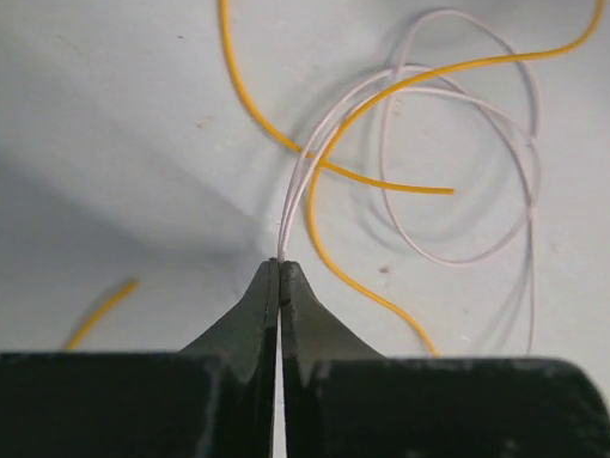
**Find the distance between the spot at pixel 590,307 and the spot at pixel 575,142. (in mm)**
84 millimeters

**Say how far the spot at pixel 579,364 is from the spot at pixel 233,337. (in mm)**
215 millimeters

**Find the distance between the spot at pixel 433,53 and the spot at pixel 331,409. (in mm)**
150 millimeters

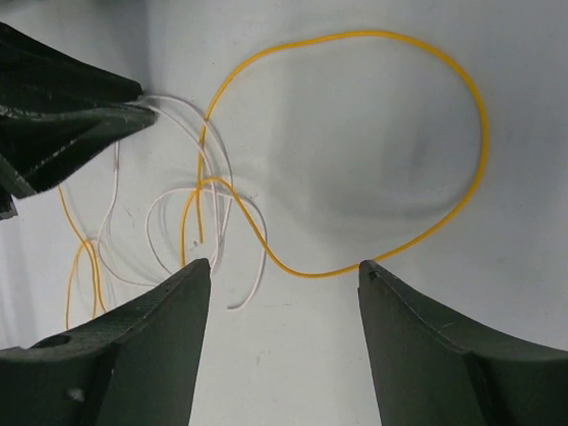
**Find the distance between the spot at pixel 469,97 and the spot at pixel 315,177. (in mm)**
75 millimeters

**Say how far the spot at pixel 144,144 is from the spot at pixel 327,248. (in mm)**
146 millimeters

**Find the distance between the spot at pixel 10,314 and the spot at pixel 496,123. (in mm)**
558 millimeters

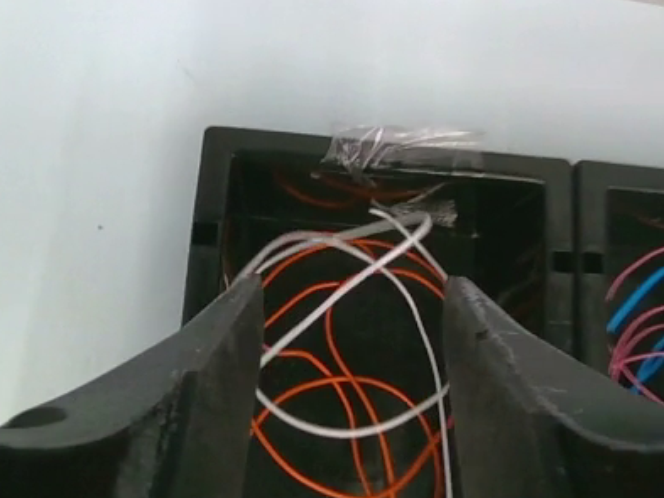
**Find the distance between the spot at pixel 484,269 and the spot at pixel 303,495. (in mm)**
112 millimeters

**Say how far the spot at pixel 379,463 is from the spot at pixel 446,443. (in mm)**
28 millimeters

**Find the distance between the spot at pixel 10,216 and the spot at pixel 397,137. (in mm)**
171 millimeters

